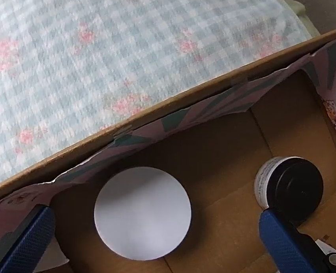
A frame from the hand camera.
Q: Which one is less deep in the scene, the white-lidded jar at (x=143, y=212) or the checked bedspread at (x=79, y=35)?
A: That's the white-lidded jar.
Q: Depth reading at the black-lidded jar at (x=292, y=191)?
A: It's roughly 17 centimeters from the lens.
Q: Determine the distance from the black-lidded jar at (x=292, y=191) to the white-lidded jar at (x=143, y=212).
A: Approximately 12 centimeters.
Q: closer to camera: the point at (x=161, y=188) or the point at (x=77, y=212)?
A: The point at (x=161, y=188) sits closer.
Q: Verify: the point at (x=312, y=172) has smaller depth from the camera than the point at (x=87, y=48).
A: yes
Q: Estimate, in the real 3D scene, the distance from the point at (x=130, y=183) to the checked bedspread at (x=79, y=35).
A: 15 centimeters
